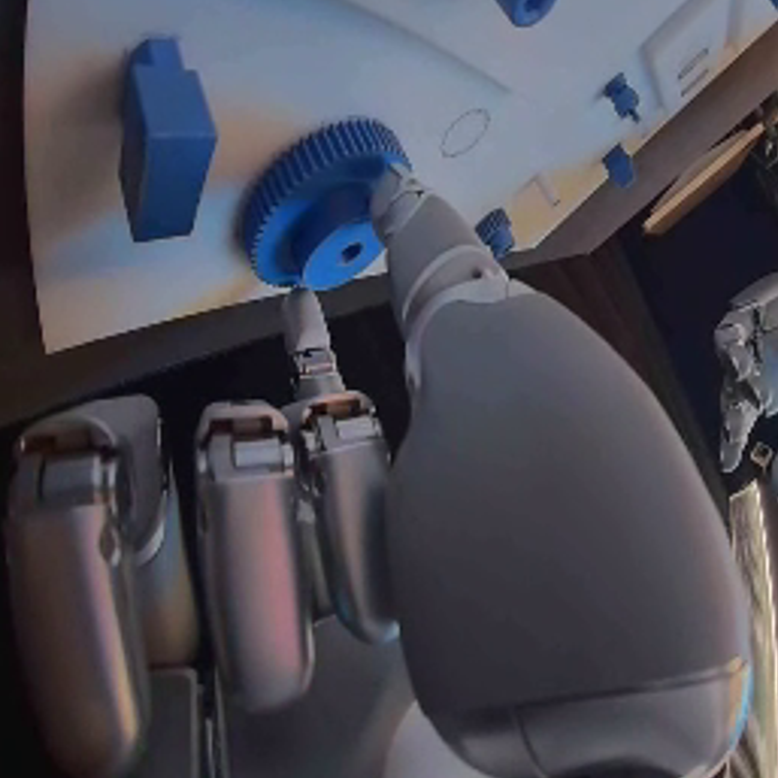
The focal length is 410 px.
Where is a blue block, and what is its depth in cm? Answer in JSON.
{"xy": [168, 137], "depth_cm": 5.3}
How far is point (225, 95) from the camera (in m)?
0.078
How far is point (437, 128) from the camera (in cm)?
13.9
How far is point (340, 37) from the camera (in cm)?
8.4
